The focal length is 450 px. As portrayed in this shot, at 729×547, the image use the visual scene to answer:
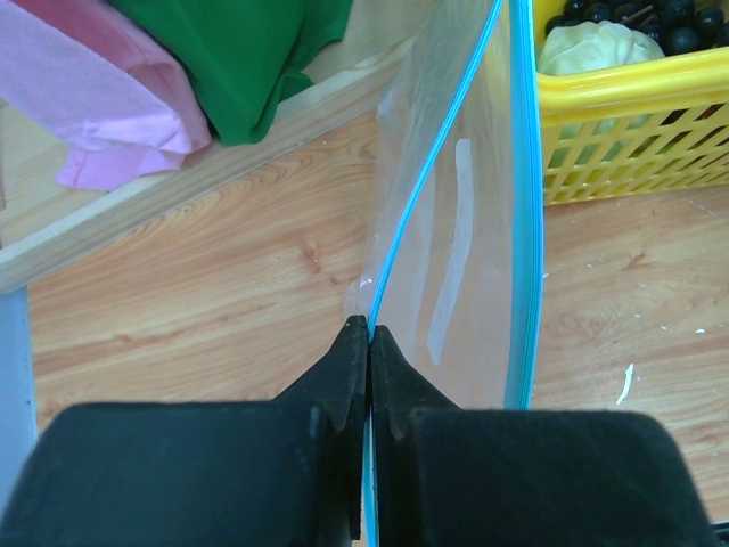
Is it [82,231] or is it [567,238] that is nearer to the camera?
[567,238]

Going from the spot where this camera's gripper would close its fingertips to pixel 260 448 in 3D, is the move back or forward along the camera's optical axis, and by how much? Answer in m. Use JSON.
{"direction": "back", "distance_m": 0.117}

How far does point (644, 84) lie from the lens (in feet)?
0.50

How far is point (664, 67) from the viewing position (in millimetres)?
151

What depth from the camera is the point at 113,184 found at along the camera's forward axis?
467 millimetres

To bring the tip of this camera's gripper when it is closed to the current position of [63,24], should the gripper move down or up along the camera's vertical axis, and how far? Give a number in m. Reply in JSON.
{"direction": "up", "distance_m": 0.129}

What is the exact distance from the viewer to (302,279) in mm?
423

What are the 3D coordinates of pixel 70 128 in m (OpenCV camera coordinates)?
(-0.167, -0.083, 0.244)

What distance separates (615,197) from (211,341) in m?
0.39

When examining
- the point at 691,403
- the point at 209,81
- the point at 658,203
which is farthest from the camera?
the point at 658,203

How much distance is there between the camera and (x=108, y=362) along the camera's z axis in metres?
0.45

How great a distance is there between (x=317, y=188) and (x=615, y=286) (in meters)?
0.28

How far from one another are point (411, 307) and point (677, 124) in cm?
22.8

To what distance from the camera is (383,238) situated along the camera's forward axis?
1.348 feet

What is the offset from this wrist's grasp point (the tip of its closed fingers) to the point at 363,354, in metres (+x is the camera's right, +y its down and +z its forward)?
(-0.001, 0.001, -0.036)

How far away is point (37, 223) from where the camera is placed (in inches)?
19.12

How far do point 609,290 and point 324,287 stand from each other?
0.25 meters

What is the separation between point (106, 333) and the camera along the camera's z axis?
0.46 m

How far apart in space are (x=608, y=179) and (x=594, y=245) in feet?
0.26

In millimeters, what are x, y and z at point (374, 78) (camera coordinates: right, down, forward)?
(2, -177, 394)

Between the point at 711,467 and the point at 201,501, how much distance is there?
0.42 meters

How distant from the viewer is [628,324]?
36.1 centimetres

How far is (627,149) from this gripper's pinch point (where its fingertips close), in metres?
0.20

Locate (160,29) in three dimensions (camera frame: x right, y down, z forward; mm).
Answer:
(-110, -130, 229)

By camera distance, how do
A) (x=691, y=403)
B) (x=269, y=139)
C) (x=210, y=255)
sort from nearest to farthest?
(x=691, y=403), (x=269, y=139), (x=210, y=255)

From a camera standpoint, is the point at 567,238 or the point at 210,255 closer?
the point at 567,238

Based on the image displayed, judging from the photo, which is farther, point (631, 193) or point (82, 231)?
point (82, 231)
